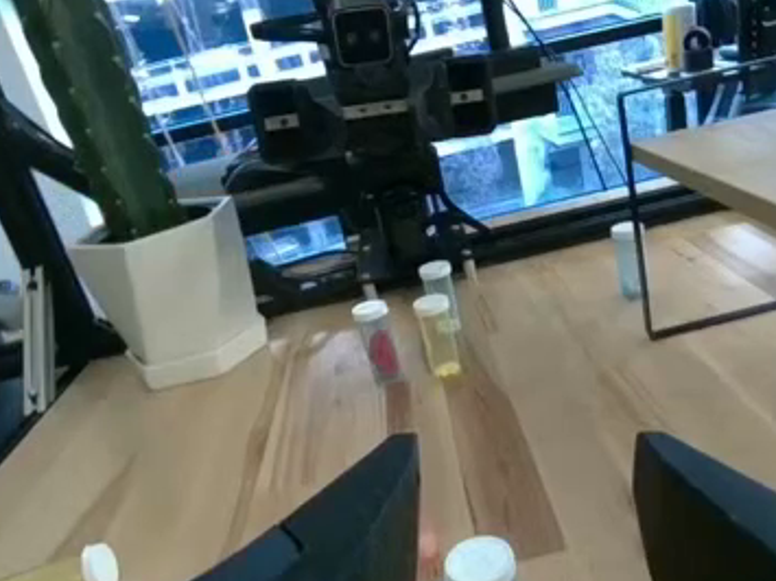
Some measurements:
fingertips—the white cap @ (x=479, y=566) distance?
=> Approximately 16.6 cm.
